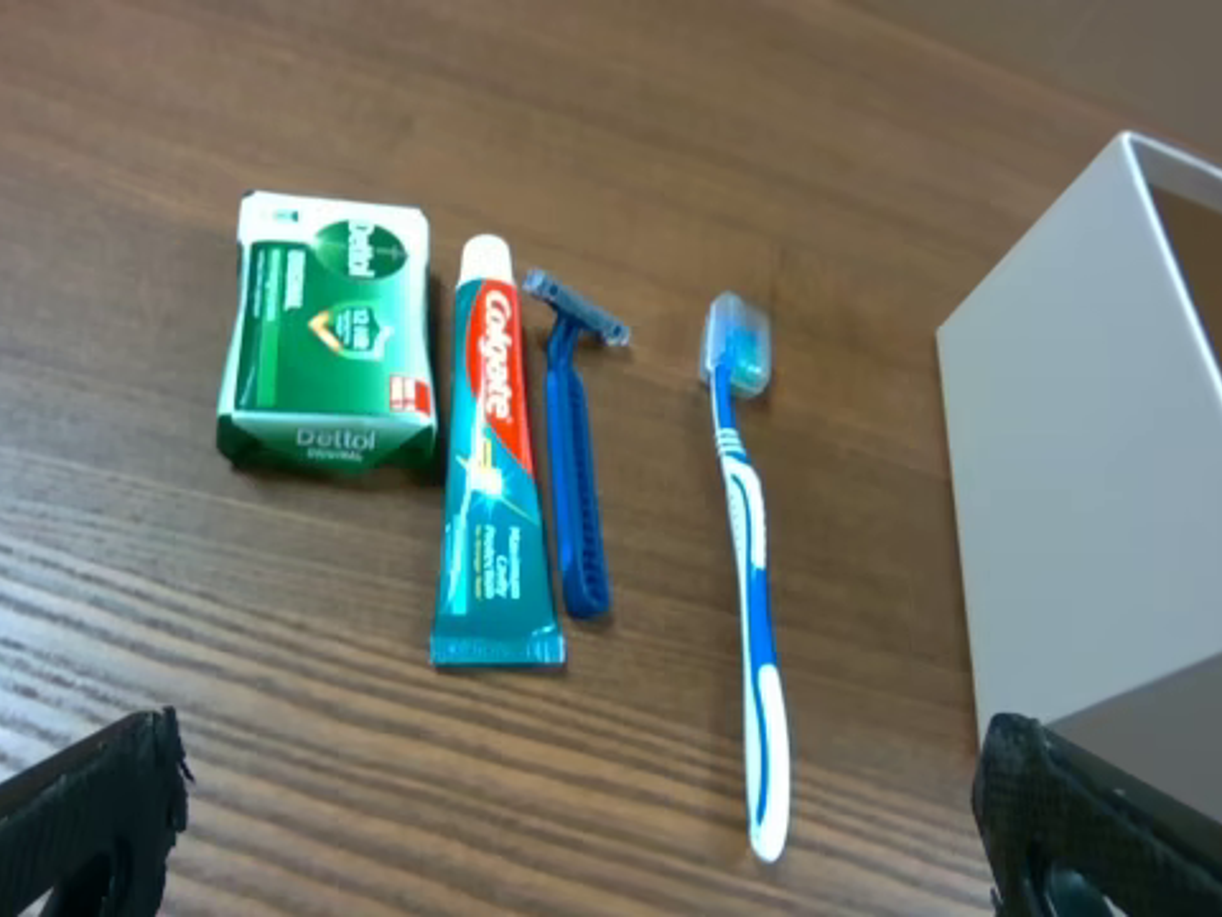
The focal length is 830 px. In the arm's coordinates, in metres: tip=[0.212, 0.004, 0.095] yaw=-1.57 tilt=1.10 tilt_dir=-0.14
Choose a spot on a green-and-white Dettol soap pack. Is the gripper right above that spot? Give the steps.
Green-and-white Dettol soap pack: at (324, 406)
Spot straight below the gripper: (440, 892)
Gap right in the image ≈ -0.046 m
Gap up in the image ≈ 0.107 m
Image right, in the arm's axes = (cos(yaw), sin(yaw)) = (cos(-1.57), sin(-1.57)) = (0.001, -1.000)
Image up, in the arm's axes = (-sin(yaw), cos(yaw)) = (1.000, 0.001)
Move = gap right · image right + gap up · image up = -0.046 · (0.001, -1.000) + 0.107 · (1.000, 0.001) = (0.107, 0.046) m
Target = tip + move = (0.212, 0.004) + (0.107, 0.046) = (0.319, 0.050) m
Length of the move = √(0.107² + 0.046²) = 0.116 m
Lined up (within 0.02 m)? 0.116 ≥ 0.02, so no
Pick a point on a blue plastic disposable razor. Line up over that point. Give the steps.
Blue plastic disposable razor: at (579, 317)
Spot straight below the gripper: (440, 892)
Gap right in the image ≈ 0.025 m
Gap up in the image ≈ 0.173 m
Image right, in the arm's axes = (cos(yaw), sin(yaw)) = (cos(-1.57), sin(-1.57)) = (0.001, -1.000)
Image up, in the arm's axes = (-sin(yaw), cos(yaw)) = (1.000, 0.001)
Move = gap right · image right + gap up · image up = 0.025 · (0.001, -1.000) + 0.173 · (1.000, 0.001) = (0.173, -0.025) m
Target = tip + move = (0.212, 0.004) + (0.173, -0.025) = (0.385, -0.021) m
Length of the move = √(0.173² + (-0.025)²) = 0.175 m
Lined up already (within 0.02 m)? 0.175 ≥ 0.02, so no
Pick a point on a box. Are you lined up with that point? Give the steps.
Box: at (1169, 345)
Spot straight below the gripper: (440, 892)
Gap right in the image ≈ 0.164 m
Gap up in the image ≈ 0.124 m
Image right, in the arm's axes = (cos(yaw), sin(yaw)) = (cos(-1.57), sin(-1.57)) = (0.001, -1.000)
Image up, in the arm's axes = (-sin(yaw), cos(yaw)) = (1.000, 0.001)
Move = gap right · image right + gap up · image up = 0.164 · (0.001, -1.000) + 0.124 · (1.000, 0.001) = (0.124, -0.164) m
Target = tip + move = (0.212, 0.004) + (0.124, -0.164) = (0.336, -0.160) m
Length of the move = √(0.124² + (-0.164)²) = 0.206 m
Lined up (within 0.02 m)? 0.206 ≥ 0.02, so no
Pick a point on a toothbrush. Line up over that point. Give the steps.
Toothbrush: at (739, 327)
Spot straight below the gripper: (440, 892)
Gap right in the image ≈ 0.085 m
Gap up in the image ≈ 0.186 m
Image right, in the arm's axes = (cos(yaw), sin(yaw)) = (cos(-1.57), sin(-1.57)) = (0.001, -1.000)
Image up, in the arm's axes = (-sin(yaw), cos(yaw)) = (1.000, 0.001)
Move = gap right · image right + gap up · image up = 0.085 · (0.001, -1.000) + 0.186 · (1.000, 0.001) = (0.186, -0.085) m
Target = tip + move = (0.212, 0.004) + (0.186, -0.085) = (0.398, -0.081) m
Length of the move = √(0.186² + (-0.085)²) = 0.205 m
Lined up already (within 0.02 m)? 0.205 ≥ 0.02, so no
